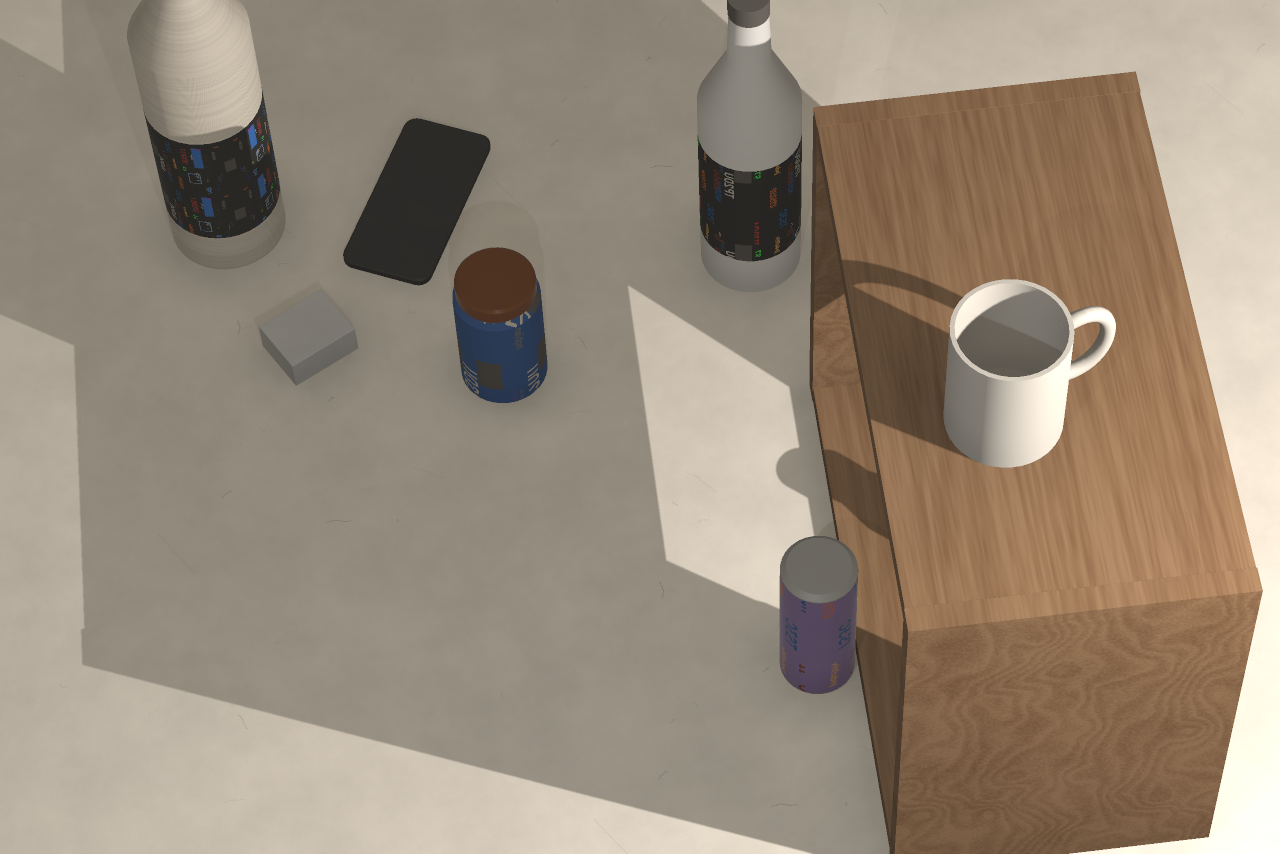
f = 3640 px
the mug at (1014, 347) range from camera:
7.5 ft
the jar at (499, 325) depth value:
8.6 ft
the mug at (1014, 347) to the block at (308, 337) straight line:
2.1 ft
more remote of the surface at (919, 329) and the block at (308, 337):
The block at (308, 337)
